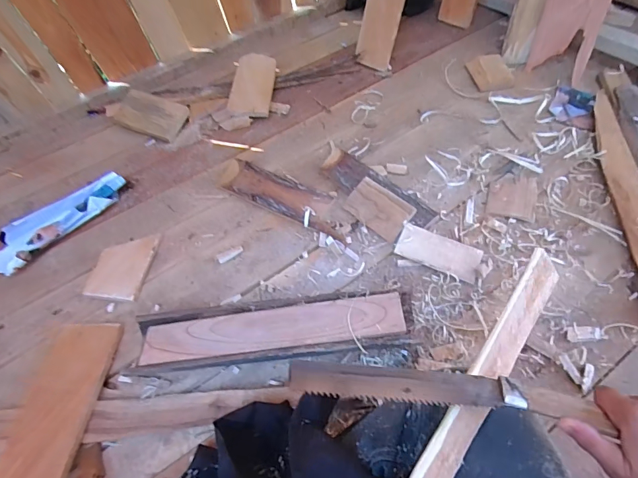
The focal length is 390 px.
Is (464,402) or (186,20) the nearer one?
(464,402)

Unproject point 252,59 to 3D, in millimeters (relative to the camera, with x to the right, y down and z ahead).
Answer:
(-170, -461, 1007)

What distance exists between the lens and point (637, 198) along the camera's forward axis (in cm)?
68.1

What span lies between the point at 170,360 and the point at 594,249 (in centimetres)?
71.2

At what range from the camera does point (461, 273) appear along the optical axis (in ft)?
2.156

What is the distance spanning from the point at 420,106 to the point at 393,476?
80.9 centimetres

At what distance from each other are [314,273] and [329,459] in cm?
32.9

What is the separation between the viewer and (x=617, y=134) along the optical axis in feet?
2.535

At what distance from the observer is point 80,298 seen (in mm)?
704

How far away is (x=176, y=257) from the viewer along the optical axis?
2.411 feet

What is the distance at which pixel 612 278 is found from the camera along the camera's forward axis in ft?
2.102

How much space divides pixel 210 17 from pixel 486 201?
86.8 centimetres

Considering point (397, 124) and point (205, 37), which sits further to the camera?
point (205, 37)

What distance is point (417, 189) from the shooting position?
777 mm

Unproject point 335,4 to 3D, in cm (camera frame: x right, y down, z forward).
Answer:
(5.0, -73.2, 122.5)

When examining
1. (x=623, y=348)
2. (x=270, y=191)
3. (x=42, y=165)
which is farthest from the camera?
(x=42, y=165)

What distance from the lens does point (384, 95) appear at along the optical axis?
37.71 inches

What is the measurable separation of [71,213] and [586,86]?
118.1 centimetres

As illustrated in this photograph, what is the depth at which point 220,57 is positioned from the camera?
109.4 cm

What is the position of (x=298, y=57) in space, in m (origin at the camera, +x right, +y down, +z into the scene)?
(-0.058, -0.503, 1.090)

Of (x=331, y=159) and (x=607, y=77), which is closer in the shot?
(x=331, y=159)

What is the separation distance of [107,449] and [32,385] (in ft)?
0.549

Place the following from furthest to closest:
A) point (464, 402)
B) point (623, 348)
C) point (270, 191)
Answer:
point (270, 191) > point (623, 348) > point (464, 402)
